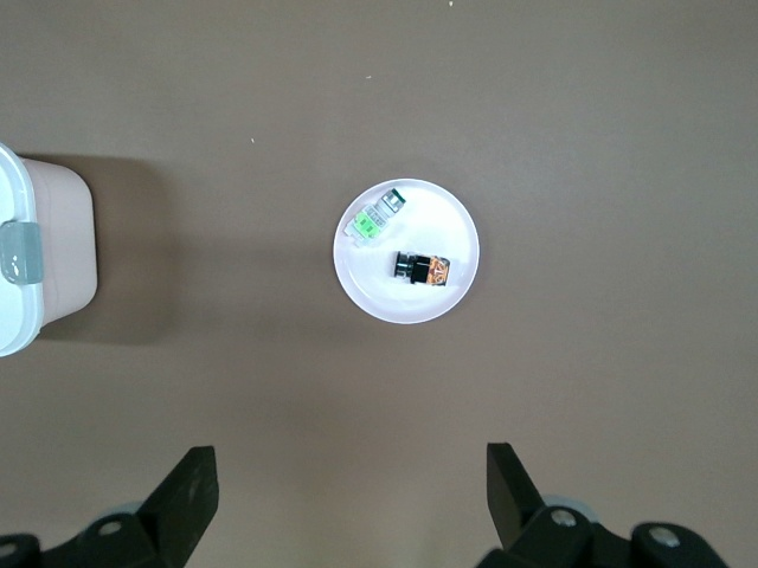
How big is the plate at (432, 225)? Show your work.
Physical size: about 18.4 cm
Edges: (355, 302), (457, 200)
Apparent size = sqrt((457 - 355)^2 + (302 - 200)^2) = 144 px
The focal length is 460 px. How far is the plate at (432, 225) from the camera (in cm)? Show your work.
Distance = focal length * physical size / apparent size = 460 * 18.4 / 144 = 58.8 cm
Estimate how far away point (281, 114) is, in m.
0.578
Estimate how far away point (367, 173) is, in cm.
58.4
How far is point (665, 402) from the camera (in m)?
0.607
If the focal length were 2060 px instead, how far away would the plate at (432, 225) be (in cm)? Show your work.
Distance = focal length * physical size / apparent size = 2060 * 18.4 / 144 = 263.2 cm
